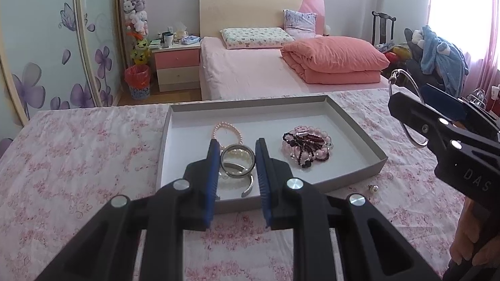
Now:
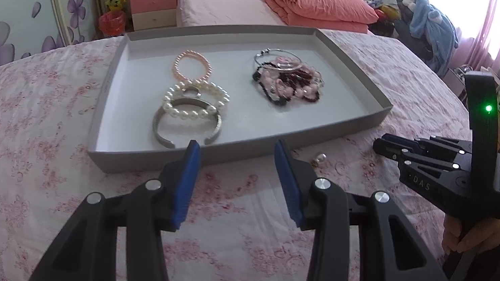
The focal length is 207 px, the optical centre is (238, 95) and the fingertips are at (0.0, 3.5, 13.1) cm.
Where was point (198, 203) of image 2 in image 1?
[237, 237]
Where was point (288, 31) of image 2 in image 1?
[303, 100]
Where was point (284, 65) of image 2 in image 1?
[301, 133]
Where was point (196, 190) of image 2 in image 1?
[235, 227]
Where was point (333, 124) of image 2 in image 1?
[339, 177]
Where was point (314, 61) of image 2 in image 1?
[326, 125]
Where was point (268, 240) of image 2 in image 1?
[287, 260]
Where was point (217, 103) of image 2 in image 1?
[249, 166]
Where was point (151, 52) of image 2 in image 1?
[191, 122]
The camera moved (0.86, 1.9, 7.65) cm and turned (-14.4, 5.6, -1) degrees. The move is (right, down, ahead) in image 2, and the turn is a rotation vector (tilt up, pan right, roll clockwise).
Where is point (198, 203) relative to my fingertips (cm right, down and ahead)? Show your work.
Same point in image 1: (237, 237)
Lens distortion: too large to triangulate
Depth by eye ~ 14.6 cm
Right of the camera ~ -3.2 cm
Down from the camera ~ 8.6 cm
Offset = (right, down, depth) - fingertips = (-3.2, 8.6, 14.6) - (0.0, 3.5, 13.1) = (-3.2, 5.1, 1.5) cm
Is that point where the fingertips would close? no
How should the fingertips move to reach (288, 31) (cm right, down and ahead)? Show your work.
Same point in image 1: (303, 100)
Lens distortion: too large to triangulate
Depth by eye ~ 33.9 cm
Right of the camera ~ 8.7 cm
Down from the camera ~ -10.9 cm
Offset = (right, down, depth) - fingertips = (8.7, -10.9, 33.9) - (0.0, 3.5, 13.1) = (8.7, -14.4, 20.8) cm
Is that point where the fingertips would close? no
